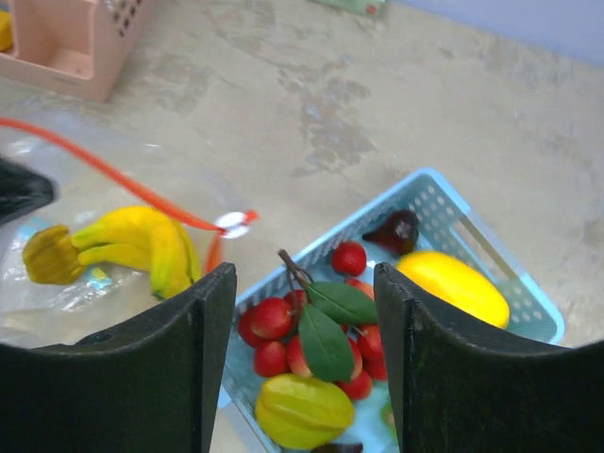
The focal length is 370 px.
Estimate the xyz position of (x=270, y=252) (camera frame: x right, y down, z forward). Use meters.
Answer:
(-0.042, 0.023, 0.415)

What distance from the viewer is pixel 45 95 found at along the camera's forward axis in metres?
0.434

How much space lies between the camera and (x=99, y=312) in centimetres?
37.0

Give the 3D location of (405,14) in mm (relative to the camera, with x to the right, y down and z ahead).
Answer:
(148, -331, 560)

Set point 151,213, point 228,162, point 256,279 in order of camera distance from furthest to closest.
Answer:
1. point 228,162
2. point 256,279
3. point 151,213

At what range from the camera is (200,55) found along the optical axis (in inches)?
19.04

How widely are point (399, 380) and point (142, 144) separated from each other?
0.419m

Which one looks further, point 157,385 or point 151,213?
point 151,213

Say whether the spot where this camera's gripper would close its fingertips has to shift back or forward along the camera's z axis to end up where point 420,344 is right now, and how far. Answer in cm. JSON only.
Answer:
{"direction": "back", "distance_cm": 6.1}

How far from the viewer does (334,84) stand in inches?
19.67

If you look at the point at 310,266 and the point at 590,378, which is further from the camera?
the point at 310,266

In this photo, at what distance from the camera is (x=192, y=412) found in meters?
0.090

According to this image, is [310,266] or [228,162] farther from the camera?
[228,162]

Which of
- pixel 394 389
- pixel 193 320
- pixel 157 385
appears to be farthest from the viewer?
pixel 394 389

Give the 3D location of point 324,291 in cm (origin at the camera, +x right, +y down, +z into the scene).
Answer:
(1.4, 5.2, 32.1)

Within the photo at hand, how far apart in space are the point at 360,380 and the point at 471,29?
0.547m

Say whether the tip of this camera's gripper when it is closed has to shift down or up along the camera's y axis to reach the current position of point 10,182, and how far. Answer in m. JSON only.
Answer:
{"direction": "up", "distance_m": 0.038}

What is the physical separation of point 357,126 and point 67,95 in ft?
1.168

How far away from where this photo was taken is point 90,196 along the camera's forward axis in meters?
0.405

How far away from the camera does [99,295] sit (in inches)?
14.75

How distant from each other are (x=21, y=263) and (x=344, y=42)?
0.483m

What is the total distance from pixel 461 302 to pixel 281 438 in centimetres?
21.0

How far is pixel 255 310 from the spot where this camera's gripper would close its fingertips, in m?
0.201

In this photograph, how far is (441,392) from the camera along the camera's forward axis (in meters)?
0.074

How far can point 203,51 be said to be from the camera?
1.594 feet

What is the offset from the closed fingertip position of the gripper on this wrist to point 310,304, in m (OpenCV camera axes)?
(0.003, 0.047, 0.170)

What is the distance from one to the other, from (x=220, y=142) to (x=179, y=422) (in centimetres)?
40.4
